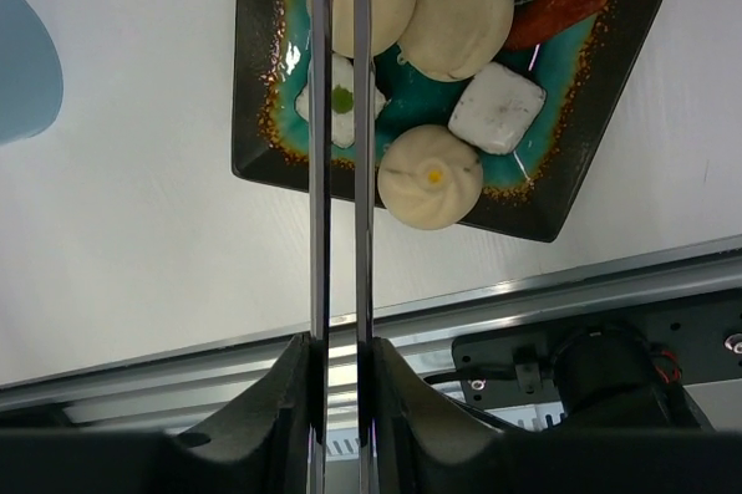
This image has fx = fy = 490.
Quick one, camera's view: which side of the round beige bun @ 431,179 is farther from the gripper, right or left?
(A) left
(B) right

B

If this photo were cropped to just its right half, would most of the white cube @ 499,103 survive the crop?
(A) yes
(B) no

A

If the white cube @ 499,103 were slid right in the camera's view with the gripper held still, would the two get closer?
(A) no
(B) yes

A

